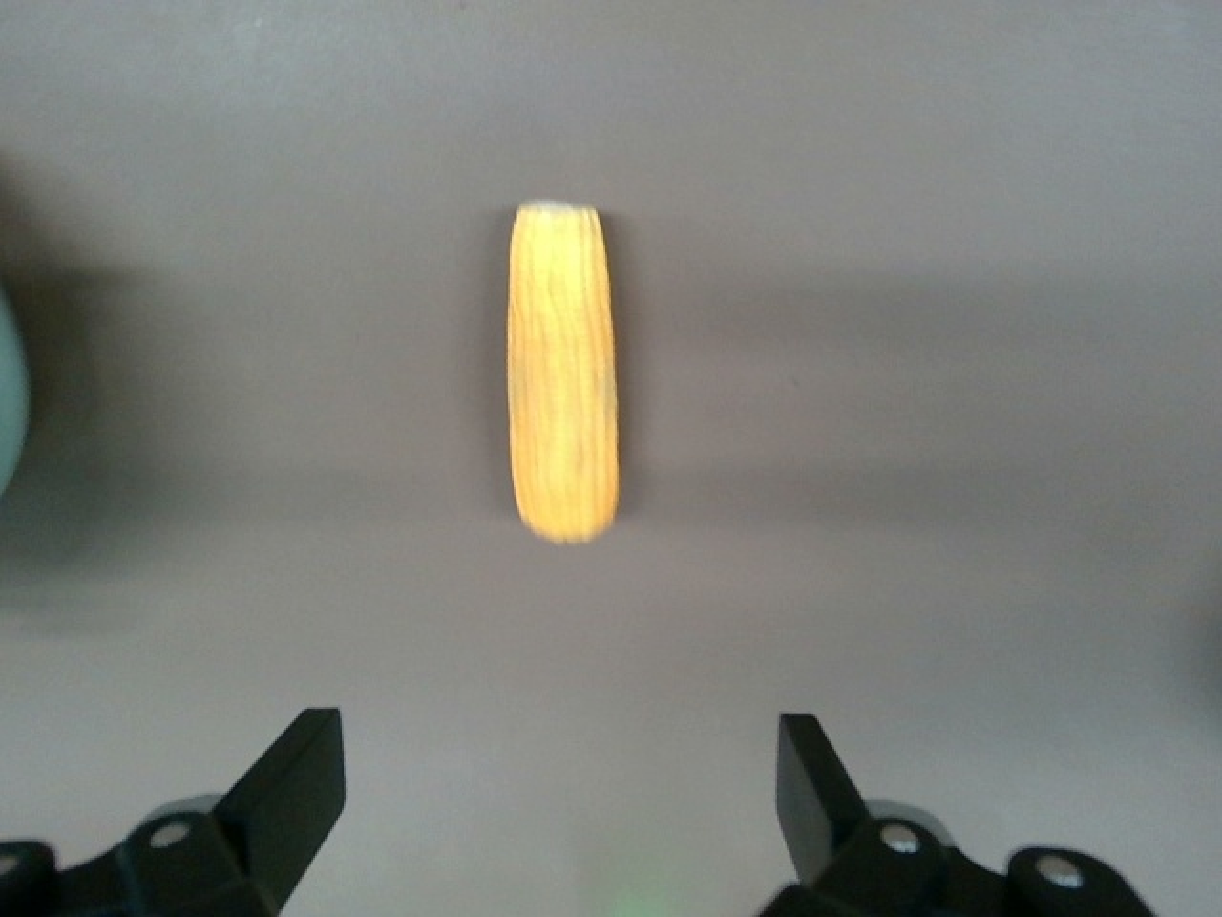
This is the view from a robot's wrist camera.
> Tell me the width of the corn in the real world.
around 49 millimetres
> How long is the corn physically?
around 156 millimetres
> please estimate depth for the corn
around 322 millimetres
